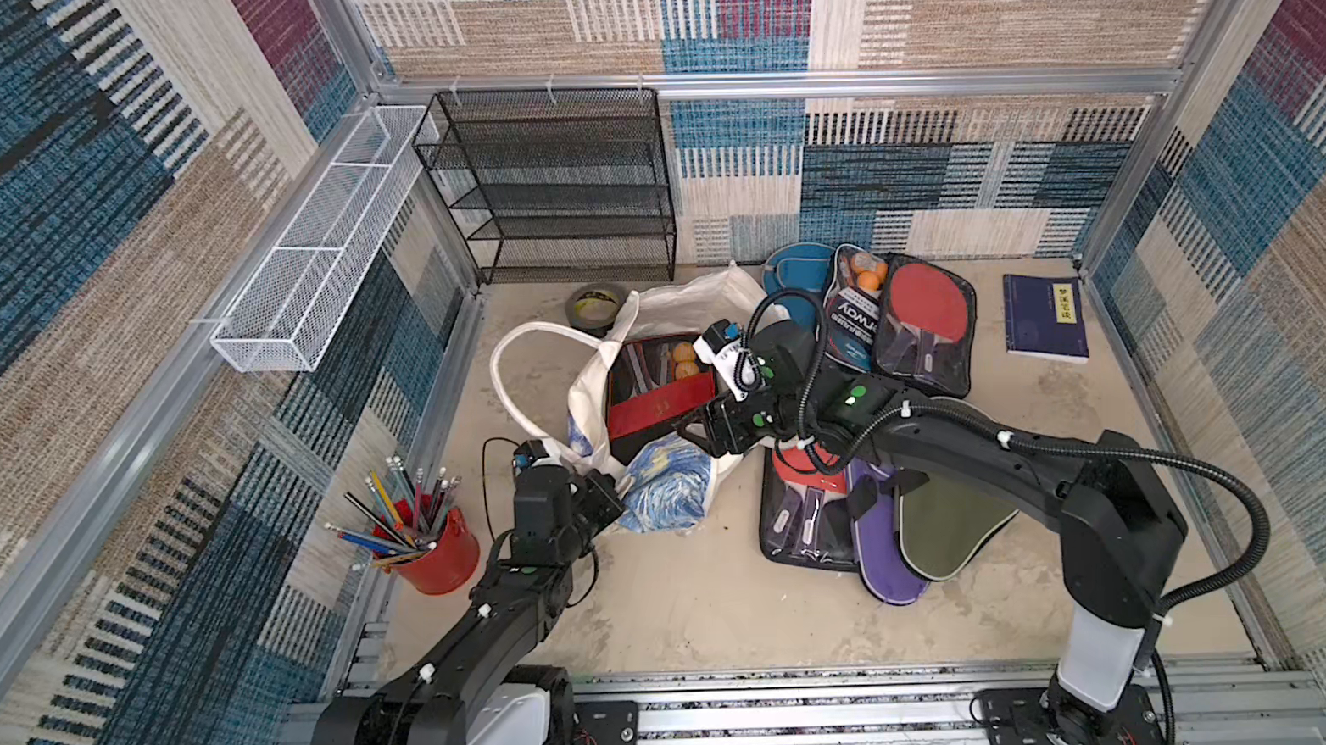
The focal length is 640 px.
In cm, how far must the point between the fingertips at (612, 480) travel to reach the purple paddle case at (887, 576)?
39.3
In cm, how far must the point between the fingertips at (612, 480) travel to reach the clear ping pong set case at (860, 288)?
52.6
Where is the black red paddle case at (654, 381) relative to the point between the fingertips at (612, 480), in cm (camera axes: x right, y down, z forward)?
3.8, -13.0, 12.6
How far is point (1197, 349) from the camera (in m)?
0.97
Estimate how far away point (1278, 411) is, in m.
0.82
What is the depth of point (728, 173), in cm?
111.6
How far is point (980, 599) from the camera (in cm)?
84.8
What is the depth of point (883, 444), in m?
0.59
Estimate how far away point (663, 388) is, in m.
1.01
